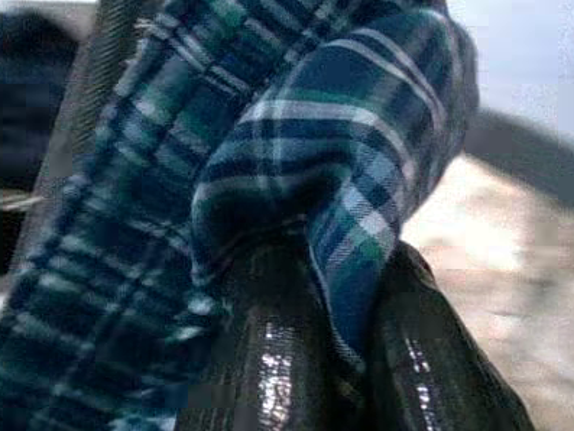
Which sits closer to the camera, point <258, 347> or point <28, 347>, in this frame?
point <258, 347>
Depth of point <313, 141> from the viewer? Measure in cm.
8.1
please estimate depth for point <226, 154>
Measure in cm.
8.6
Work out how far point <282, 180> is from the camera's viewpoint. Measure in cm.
8.2
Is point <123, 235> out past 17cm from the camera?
no
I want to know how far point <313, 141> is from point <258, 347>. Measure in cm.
3.1
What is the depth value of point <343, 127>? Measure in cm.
8.0
